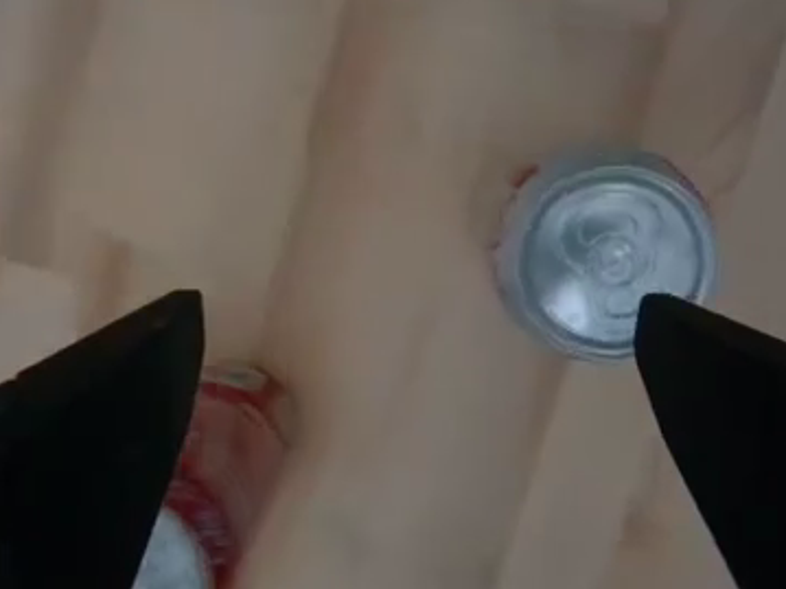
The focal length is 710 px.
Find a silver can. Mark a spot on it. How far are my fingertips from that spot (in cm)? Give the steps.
Where the fingertips would meet: pixel (427, 329), depth: about 11.0 cm
Silver can: pixel (607, 241), depth: about 19.6 cm
Ahead = object depth - fingertip depth = 19.6 - 11.0 = 8.6 cm
Right of the fingertips: about 5.8 cm
Down from the fingertips: about -0.9 cm
Total distance = sqrt(ahead^2 + right^2 + down^2) = sqrt(8.6^2 + 5.8^2 + (-0.9)^2) = 10.4 cm
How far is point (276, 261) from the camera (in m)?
0.33
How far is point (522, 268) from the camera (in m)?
0.20
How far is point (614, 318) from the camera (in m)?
0.20
